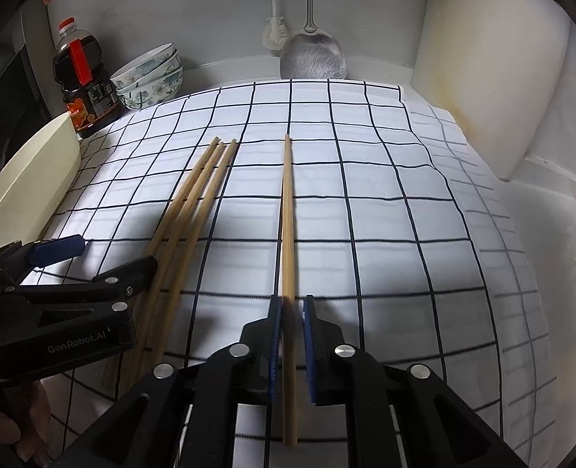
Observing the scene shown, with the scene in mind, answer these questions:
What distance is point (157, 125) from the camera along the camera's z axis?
0.875 ft

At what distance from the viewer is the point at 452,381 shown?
0.09 meters

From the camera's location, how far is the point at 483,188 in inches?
7.34

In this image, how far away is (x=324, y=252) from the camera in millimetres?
150

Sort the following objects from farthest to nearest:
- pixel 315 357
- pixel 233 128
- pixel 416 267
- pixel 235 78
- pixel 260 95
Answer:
pixel 235 78 → pixel 260 95 → pixel 233 128 → pixel 416 267 → pixel 315 357

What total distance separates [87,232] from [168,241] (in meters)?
0.11

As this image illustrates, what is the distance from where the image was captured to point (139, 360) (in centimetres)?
10.8

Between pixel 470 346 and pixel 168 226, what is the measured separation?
0.22 metres

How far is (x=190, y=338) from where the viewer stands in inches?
4.71

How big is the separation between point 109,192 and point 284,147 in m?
0.19

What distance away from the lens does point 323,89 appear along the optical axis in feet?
0.88

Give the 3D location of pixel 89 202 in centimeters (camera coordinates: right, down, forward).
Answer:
(-21.6, -3.8, 19.6)

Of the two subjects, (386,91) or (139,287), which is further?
(386,91)

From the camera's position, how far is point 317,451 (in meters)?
0.08

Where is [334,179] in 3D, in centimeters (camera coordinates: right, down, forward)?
(3.7, -4.4, 18.8)

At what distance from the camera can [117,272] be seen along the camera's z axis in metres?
0.11

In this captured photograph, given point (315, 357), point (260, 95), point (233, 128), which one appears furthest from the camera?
point (260, 95)

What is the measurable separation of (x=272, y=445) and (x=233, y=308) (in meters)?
0.08

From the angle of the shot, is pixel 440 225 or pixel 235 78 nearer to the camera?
pixel 440 225

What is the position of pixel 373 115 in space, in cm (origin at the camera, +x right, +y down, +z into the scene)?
(10.1, -14.2, 25.0)

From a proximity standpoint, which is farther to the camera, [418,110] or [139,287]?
[418,110]

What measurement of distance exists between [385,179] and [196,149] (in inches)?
7.26

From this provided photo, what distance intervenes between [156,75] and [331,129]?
272 mm
